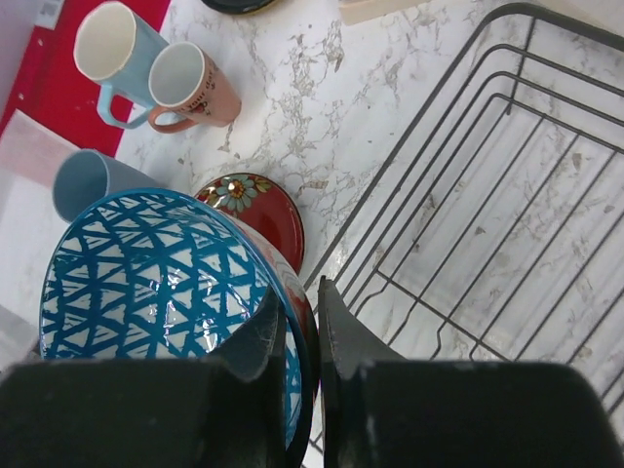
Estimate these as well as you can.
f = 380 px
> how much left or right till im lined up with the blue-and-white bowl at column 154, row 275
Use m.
left by 0.069 m
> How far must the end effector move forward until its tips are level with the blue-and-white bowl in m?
~0.018 m
